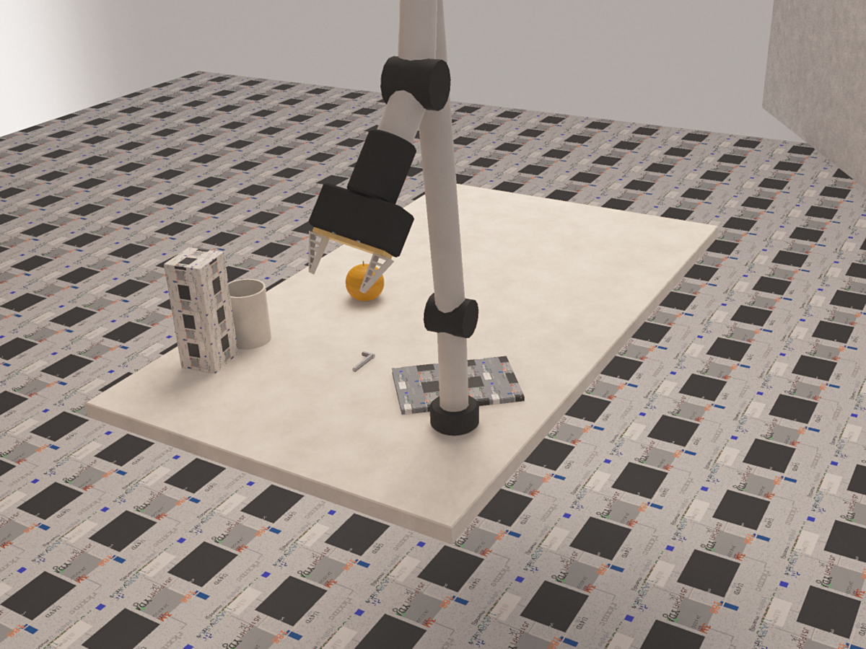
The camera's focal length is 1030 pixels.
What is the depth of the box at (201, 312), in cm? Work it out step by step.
True size ≈ 21.0 cm
Edges: (192, 248), (210, 372)
Size in the image = √((210 - 192)² + (372 - 248)²) = 125 px
Distance from the camera = focal length × true size / size in the image = 1030 × 21.0 / 125 = 173.0 cm
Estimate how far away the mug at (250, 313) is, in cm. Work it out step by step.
True size ≈ 12.7 cm
Edges: (246, 279), (255, 348)
Size in the image = √((255 - 246)² + (348 - 279)²) = 70 px
Distance from the camera = focal length × true size / size in the image = 1030 × 12.7 / 70 = 186.9 cm
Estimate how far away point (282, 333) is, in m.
1.865
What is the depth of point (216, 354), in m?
1.733
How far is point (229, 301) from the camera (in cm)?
174.9
